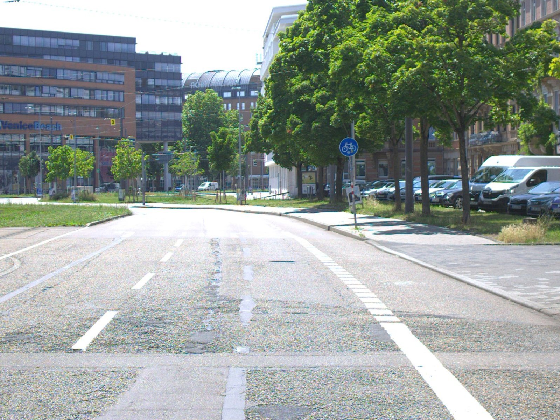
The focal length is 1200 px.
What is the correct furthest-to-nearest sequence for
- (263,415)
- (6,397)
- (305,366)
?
(305,366), (6,397), (263,415)

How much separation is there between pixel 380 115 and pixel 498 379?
44.8 m

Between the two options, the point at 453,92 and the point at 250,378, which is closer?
the point at 250,378

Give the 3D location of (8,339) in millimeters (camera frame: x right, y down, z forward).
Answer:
(-2646, 1257, 11649)

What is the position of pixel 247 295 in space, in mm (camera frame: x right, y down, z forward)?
(-425, 1122, 15798)

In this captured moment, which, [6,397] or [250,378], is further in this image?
[250,378]

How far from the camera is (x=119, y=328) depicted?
1243 cm

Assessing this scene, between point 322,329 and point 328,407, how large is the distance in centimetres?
434

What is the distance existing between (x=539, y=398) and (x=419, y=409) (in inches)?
41.1

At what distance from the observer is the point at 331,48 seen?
1785 inches

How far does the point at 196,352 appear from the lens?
10.9 m

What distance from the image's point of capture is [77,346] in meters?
11.1

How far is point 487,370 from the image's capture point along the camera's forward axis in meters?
10.0

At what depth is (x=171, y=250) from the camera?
83.2 feet

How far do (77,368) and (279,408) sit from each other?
2.36 meters

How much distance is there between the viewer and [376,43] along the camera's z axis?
3739 centimetres

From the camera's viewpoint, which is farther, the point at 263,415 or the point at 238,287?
the point at 238,287

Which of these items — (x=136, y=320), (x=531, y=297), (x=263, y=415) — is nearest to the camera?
(x=263, y=415)

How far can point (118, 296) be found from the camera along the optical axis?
1545 cm

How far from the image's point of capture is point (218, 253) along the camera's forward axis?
2442 cm

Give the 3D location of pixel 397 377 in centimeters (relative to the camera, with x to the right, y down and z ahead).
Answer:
(93, 132, 950)

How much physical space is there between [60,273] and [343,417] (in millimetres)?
11778

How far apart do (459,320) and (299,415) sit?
594cm
